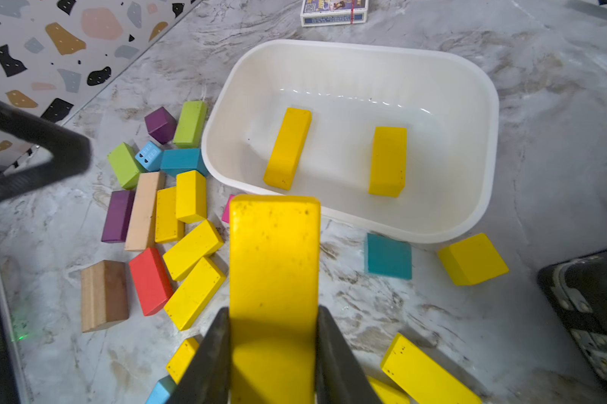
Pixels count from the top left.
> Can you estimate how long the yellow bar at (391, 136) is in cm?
Approximately 6.2 centimeters
